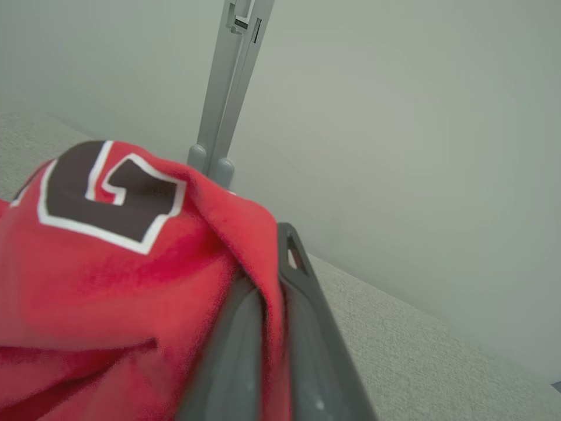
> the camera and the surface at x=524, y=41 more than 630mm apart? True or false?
false
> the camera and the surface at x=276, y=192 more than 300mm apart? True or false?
true
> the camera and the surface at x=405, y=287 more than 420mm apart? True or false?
true
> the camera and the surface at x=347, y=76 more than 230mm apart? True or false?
true
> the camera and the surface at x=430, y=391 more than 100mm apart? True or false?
true
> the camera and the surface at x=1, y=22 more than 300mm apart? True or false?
true
